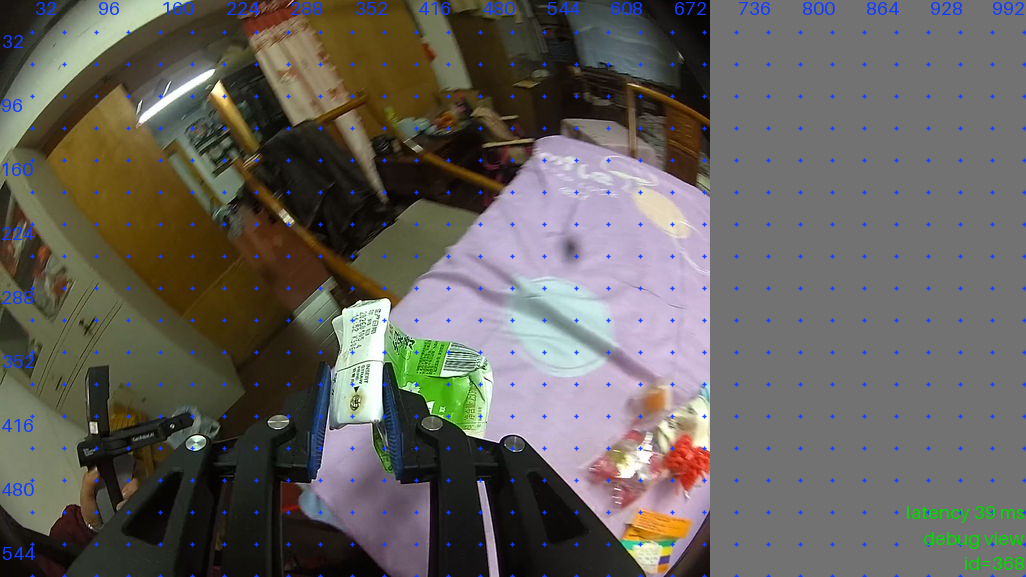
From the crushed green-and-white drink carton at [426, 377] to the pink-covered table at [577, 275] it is 31.0 centimeters.
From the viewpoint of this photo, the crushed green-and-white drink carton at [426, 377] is 14.4 centimeters away.
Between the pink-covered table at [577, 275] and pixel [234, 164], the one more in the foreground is the pink-covered table at [577, 275].
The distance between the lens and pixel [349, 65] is 130.0 centimeters.
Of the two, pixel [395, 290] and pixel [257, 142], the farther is pixel [257, 142].
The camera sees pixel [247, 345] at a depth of 173.5 centimeters.
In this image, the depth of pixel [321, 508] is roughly 24.0 centimeters.
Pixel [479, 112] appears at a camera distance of 120.7 centimeters.
